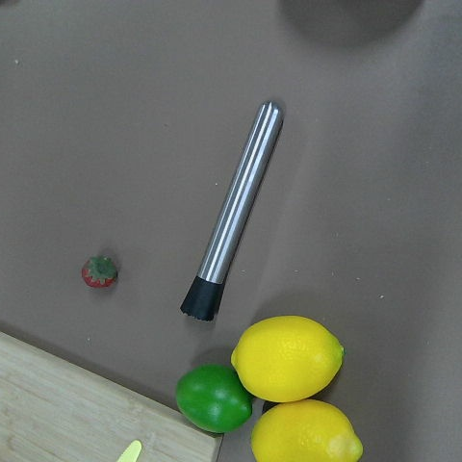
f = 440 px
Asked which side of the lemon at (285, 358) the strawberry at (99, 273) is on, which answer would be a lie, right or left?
right

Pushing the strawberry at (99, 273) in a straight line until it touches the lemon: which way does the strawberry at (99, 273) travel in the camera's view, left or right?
right

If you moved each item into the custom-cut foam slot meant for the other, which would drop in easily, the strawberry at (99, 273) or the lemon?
the strawberry

